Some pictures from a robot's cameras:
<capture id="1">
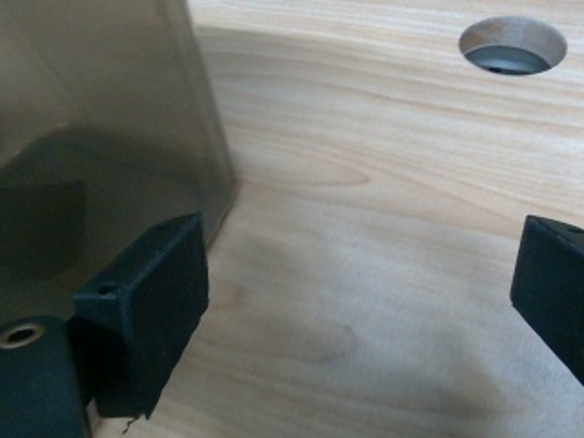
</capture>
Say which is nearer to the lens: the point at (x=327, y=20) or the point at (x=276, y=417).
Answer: The point at (x=276, y=417)
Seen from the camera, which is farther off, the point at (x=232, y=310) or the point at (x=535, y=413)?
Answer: The point at (x=232, y=310)
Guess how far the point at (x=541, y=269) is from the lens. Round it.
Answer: Around 0.08 meters
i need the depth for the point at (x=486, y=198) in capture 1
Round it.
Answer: Around 0.14 meters
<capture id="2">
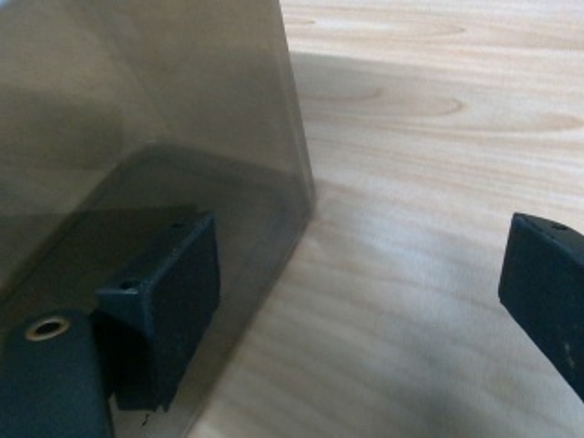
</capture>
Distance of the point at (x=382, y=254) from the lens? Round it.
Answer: Around 0.15 meters
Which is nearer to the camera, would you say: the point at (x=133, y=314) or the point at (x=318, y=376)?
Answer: The point at (x=133, y=314)
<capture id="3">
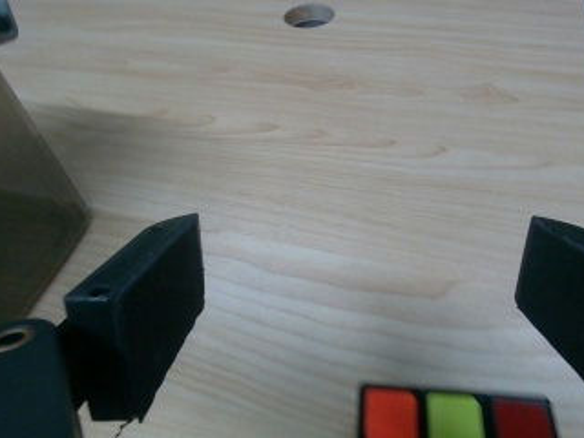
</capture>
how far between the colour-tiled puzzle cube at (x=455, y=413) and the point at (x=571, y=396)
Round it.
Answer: Around 0.09 meters
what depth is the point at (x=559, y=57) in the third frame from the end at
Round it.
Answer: Around 0.19 meters
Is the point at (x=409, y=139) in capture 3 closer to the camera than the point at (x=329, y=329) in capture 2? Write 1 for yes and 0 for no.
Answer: 0
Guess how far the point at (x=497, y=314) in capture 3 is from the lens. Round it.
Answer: Around 0.18 meters
